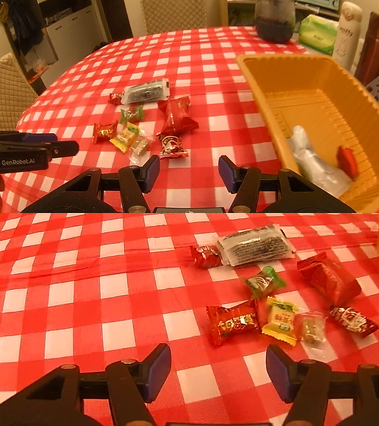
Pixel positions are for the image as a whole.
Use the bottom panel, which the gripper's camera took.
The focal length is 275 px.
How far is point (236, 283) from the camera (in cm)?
26.6
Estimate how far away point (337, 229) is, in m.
0.359
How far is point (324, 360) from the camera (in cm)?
21.4
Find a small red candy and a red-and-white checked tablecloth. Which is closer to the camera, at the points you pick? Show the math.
Small red candy: at (205, 255), depth: about 26.6 cm
Red-and-white checked tablecloth: at (115, 241), depth: about 29.2 cm
Depths: 26.6 < 29.2
Answer: small red candy
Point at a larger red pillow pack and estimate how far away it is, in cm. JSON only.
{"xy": [330, 278], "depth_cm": 25.2}
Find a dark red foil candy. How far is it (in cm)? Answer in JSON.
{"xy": [354, 321], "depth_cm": 22.6}
